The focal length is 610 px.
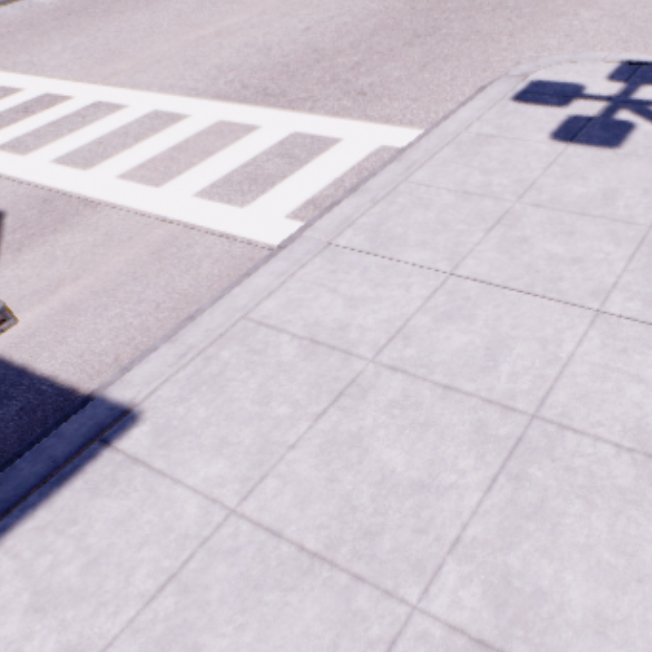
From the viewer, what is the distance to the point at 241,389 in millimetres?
4425

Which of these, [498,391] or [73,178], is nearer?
[498,391]

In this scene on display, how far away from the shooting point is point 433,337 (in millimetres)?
4402

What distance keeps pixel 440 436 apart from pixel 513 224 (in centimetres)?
249

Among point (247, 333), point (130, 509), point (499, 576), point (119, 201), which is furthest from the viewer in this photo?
point (119, 201)

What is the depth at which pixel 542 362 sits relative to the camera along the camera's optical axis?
3.95 meters

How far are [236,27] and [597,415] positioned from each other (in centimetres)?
1243

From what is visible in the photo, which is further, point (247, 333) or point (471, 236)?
point (471, 236)

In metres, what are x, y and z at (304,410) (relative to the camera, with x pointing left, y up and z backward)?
(0.11, -0.58, -4.11)

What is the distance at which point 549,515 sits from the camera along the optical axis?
3041mm

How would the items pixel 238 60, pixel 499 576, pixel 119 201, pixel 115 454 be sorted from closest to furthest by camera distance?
pixel 499 576, pixel 115 454, pixel 119 201, pixel 238 60

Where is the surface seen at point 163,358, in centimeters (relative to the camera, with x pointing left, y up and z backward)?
(116, -28, -486)

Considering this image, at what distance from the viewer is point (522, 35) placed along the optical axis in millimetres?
10235

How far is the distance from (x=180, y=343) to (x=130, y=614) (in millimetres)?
2190

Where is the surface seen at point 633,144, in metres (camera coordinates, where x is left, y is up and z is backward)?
(-3.18, 1.86, -6.05)

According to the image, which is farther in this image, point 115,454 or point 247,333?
point 247,333

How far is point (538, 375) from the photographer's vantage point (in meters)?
3.86

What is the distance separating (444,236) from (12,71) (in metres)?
11.3

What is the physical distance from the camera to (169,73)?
11782 mm

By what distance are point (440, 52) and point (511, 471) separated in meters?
8.70

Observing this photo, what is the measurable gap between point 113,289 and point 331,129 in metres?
3.75

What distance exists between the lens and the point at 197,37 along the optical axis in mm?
13463

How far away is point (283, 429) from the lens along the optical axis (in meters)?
4.02
